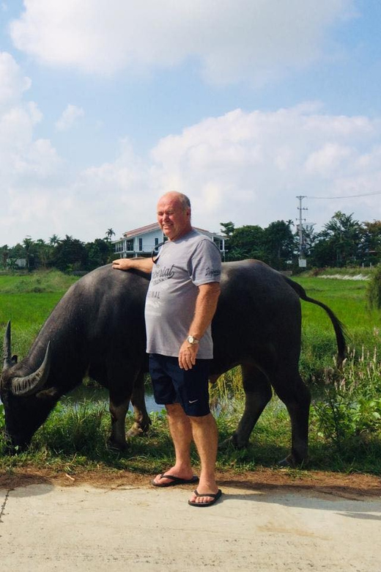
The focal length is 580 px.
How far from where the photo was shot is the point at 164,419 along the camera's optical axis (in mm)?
5988

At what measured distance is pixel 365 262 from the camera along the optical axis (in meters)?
60.0

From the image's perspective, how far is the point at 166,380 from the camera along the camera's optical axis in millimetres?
3793

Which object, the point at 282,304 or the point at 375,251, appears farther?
the point at 375,251

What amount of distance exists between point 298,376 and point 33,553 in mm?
2478

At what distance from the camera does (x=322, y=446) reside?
4.91 meters

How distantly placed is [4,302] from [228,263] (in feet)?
72.4

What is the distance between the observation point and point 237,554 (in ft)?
9.45

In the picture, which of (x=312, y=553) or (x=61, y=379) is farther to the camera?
(x=61, y=379)

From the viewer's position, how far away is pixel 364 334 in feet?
42.9

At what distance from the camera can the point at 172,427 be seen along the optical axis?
154 inches

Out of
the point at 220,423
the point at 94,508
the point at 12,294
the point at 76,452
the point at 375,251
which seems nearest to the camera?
the point at 94,508

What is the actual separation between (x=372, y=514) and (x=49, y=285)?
3499cm

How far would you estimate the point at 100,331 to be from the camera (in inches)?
181

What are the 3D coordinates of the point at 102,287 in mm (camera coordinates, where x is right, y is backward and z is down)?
(-713, -4715, 9)

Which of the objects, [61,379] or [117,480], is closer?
[117,480]

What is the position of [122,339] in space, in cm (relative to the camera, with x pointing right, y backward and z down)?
(-53, -454, 42)

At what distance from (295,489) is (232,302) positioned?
1460 mm

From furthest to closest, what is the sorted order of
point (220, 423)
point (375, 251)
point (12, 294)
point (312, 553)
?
point (375, 251) → point (12, 294) → point (220, 423) → point (312, 553)

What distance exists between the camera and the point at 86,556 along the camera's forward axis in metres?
2.83

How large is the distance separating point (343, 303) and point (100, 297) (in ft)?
63.1

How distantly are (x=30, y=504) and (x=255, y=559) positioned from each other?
1432mm

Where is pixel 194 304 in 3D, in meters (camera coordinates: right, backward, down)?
(0.03, -3.64, 0.12)
